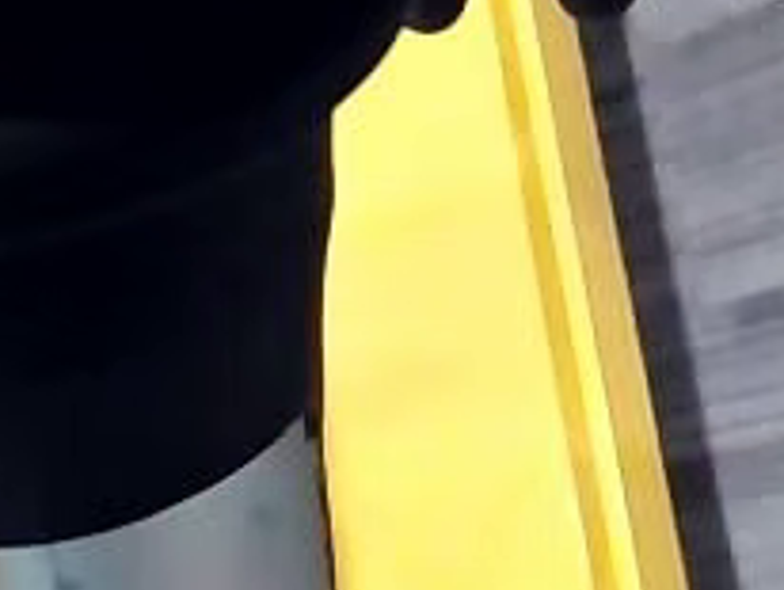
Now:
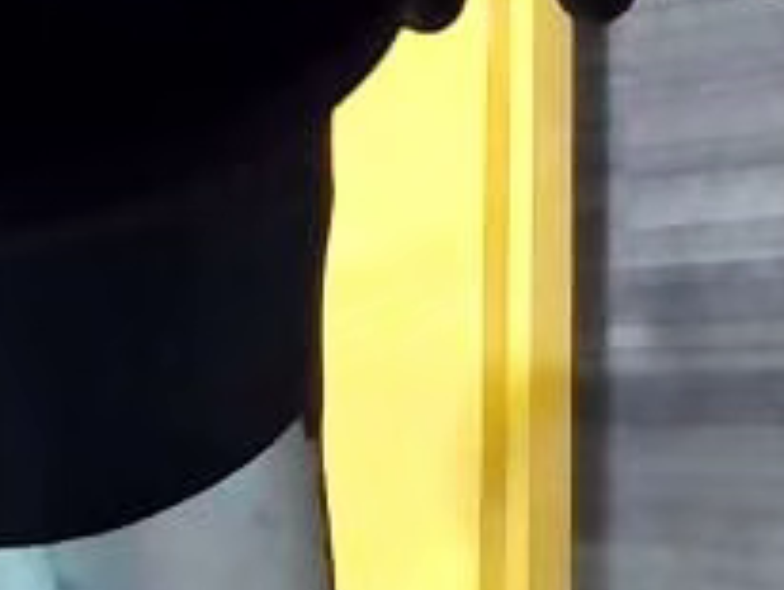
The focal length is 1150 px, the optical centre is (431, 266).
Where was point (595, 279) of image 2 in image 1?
[676, 364]
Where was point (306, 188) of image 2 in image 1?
on the gripper
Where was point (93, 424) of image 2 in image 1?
on the gripper
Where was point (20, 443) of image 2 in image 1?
on the gripper
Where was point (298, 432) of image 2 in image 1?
on the gripper
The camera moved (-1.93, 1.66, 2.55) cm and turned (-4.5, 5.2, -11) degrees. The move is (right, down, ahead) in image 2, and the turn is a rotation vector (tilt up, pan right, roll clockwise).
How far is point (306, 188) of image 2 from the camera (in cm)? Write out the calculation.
Match in image 1: it moves with the camera, so can't triangulate
Depth by eye ~ 7.1 cm
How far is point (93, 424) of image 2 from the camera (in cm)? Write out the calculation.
Match in image 1: it moves with the camera, so can't triangulate
Depth by eye ~ 6.7 cm
